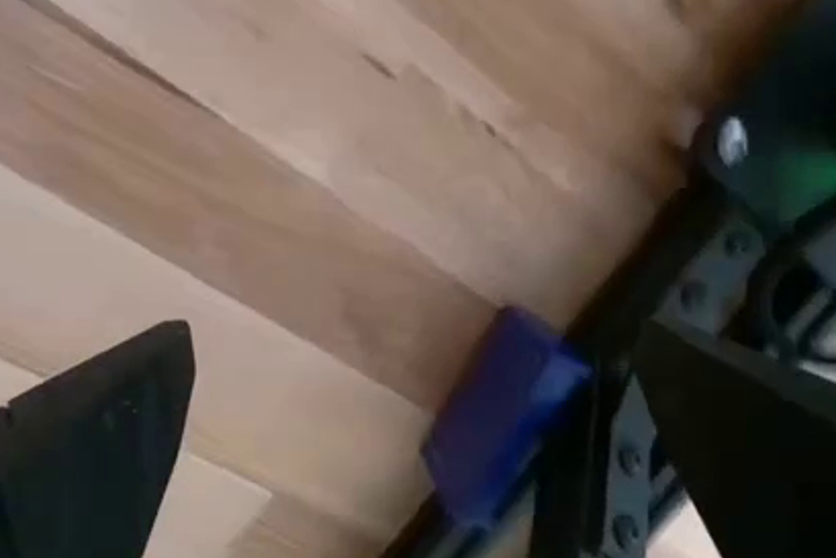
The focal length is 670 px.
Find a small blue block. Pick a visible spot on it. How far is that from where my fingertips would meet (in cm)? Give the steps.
Where the fingertips would meet: at (431, 343), depth ≈ 10.9 cm
Small blue block: at (528, 373), depth ≈ 20.0 cm
Forward = object depth - fingertip depth = 20.0 - 10.9 = 9.1 cm
Right of the fingertips ≈ 3.8 cm
Down from the fingertips ≈ 2.5 cm
Distance = √(forward² + right² + down²) = √(9.1² + 3.8² + 2.5²) = 10.2 cm
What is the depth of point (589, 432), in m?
0.192
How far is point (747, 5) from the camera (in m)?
0.203
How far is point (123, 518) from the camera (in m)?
0.082
